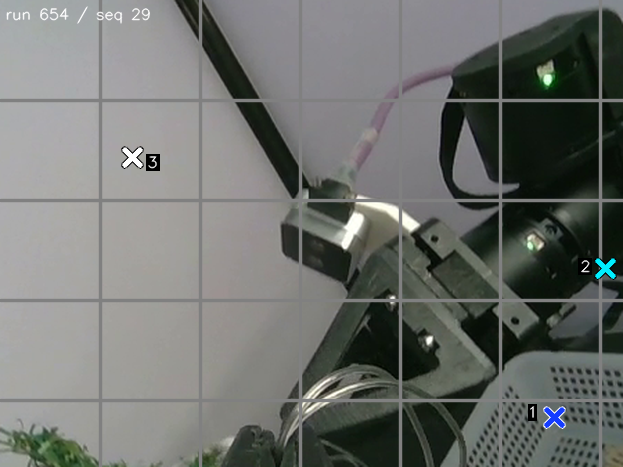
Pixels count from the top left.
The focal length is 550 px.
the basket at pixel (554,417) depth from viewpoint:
0.697 metres
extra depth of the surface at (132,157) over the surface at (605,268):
0.472 metres
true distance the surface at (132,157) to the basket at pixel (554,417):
0.656 metres
